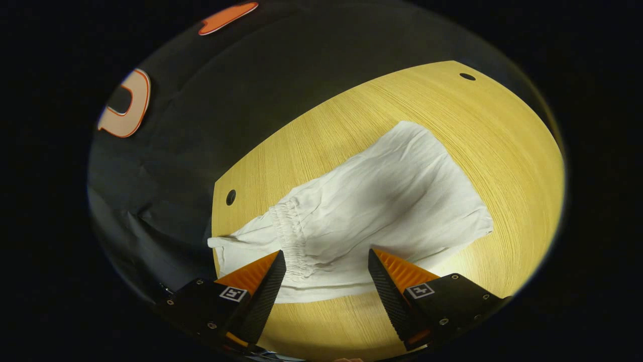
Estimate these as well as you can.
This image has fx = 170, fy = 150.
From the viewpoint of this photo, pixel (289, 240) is 22.5 centimeters away.
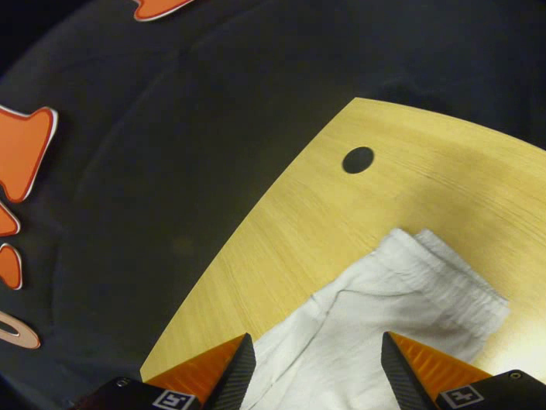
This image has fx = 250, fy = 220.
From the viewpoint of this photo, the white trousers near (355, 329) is 23.6 centimeters away.
